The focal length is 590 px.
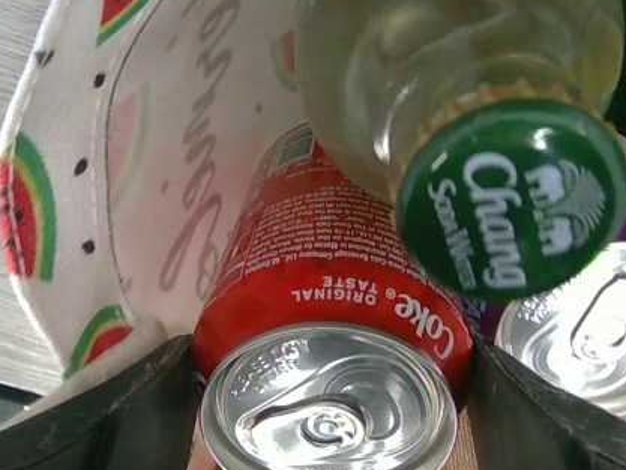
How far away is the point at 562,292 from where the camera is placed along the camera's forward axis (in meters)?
0.13

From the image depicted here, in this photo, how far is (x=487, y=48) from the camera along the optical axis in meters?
0.08

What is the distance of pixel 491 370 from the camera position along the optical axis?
11.7 centimetres

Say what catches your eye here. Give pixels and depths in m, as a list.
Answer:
- purple can (614, 325): 0.136 m

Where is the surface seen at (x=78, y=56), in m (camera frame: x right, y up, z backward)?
(-0.036, 0.028, -0.096)

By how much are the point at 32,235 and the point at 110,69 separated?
33 millimetres

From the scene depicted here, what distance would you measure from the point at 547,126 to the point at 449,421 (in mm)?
74

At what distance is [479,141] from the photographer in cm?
6.2

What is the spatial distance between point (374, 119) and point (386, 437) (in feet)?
0.17

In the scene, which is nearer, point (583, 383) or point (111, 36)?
point (111, 36)

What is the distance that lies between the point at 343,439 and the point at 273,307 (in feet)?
0.10

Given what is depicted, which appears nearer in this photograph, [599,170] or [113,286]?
[599,170]

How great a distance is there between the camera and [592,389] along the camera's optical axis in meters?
0.15

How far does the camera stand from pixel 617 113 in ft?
0.46

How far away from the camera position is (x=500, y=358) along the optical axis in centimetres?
12.0

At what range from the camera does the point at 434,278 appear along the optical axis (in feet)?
0.24

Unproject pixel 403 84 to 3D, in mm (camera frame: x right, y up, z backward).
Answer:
(13, 22, -87)
